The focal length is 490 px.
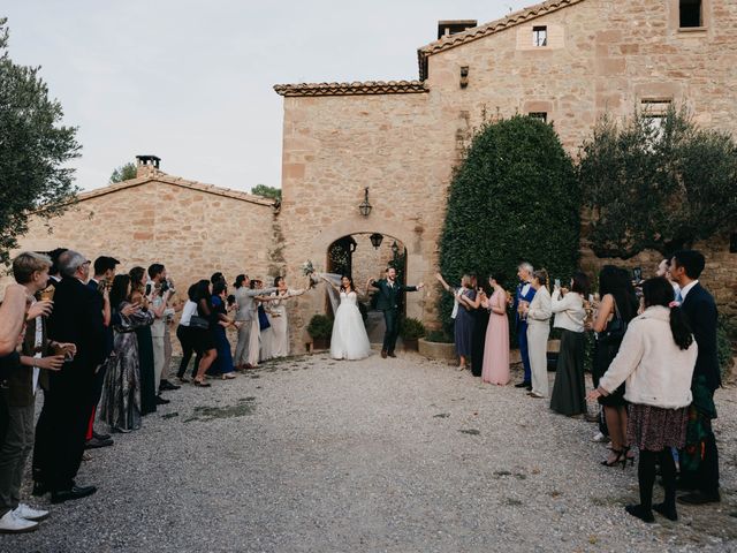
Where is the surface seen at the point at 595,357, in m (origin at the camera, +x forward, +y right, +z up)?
(5.02, 2.34, -0.83)

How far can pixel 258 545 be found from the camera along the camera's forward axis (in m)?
3.20

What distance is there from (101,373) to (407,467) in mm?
3014

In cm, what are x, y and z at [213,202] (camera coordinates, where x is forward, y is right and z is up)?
(1248, -396, 190)

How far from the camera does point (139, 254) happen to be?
1245cm

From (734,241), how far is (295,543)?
12.7m

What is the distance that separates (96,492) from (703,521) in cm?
475

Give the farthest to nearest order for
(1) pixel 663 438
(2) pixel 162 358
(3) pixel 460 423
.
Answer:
1. (2) pixel 162 358
2. (3) pixel 460 423
3. (1) pixel 663 438

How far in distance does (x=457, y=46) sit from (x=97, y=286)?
10.6m

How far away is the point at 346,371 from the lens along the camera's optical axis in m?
8.99

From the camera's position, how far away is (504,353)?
8.26 metres

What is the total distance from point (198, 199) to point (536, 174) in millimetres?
8201

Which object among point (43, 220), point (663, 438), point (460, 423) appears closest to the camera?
point (663, 438)

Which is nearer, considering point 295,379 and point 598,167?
point 295,379

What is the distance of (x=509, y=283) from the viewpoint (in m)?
10.3

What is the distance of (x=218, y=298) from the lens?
8.20 m

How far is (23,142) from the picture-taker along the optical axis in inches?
309

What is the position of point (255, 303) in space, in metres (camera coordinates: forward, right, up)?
(9.70, -2.25, -0.54)

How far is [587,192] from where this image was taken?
36.8ft

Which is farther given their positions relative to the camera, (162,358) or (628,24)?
(628,24)

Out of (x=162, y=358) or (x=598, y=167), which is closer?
(x=162, y=358)

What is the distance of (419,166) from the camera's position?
12180mm

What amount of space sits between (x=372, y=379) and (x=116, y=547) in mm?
5398
